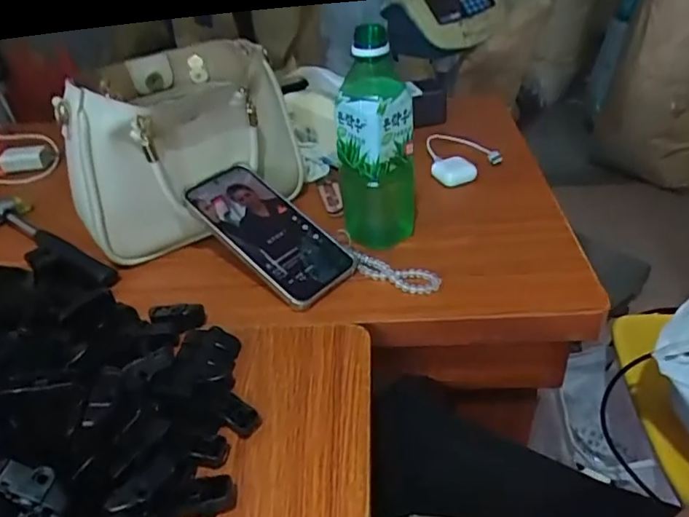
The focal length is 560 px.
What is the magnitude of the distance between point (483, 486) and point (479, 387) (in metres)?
0.100

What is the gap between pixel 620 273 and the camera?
3.981 feet

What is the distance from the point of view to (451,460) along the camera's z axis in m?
0.501

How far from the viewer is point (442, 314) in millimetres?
471

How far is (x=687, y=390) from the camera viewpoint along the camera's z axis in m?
0.588

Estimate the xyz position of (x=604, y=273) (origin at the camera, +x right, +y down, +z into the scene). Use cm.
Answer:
(57.0, 3.3, 122.5)

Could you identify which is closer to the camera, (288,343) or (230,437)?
(230,437)

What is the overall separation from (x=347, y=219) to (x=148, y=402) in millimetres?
300

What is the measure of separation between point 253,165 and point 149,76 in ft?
0.452

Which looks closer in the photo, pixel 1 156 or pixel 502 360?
pixel 502 360

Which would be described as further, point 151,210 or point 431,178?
point 431,178

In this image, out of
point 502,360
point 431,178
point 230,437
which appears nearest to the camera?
point 230,437

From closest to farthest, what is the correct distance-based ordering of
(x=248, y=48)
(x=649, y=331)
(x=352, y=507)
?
(x=352, y=507) < (x=248, y=48) < (x=649, y=331)

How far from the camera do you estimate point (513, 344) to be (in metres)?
0.481

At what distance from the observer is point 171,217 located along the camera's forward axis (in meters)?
0.539

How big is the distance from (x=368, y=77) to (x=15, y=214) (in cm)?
43.1

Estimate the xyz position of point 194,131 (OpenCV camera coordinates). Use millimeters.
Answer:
(-147, -124, 548)

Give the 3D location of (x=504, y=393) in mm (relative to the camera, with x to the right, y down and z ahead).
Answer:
(159, 135, 558)

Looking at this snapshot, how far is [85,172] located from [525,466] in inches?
18.50

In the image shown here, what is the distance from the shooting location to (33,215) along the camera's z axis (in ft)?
2.178

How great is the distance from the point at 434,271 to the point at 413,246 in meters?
0.062

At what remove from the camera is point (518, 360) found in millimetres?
512

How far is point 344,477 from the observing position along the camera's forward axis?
1.174 feet
